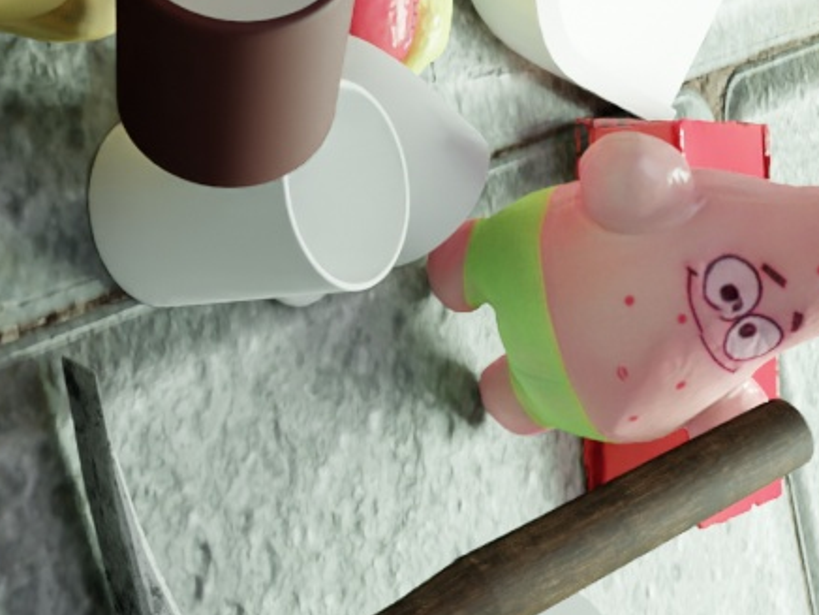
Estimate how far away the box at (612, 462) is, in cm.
103.4
